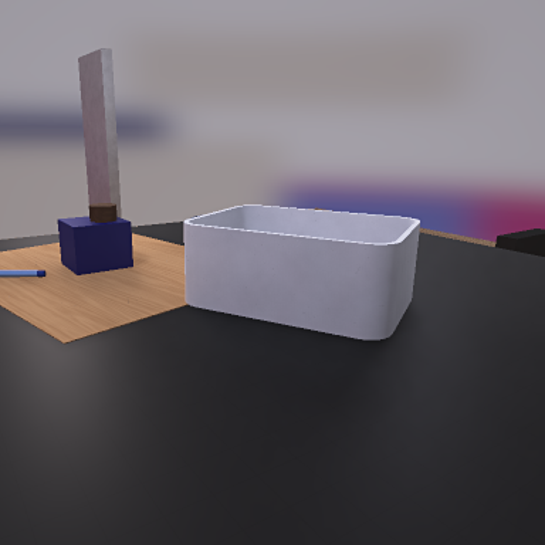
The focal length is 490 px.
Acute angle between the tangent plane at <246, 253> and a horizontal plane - 90 degrees
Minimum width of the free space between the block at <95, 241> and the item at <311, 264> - 0.128 m
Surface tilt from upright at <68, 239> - 0 degrees
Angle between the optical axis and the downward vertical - 74 degrees
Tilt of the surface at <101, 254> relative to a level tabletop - 90 degrees
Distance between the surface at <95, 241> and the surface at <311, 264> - 0.298 m
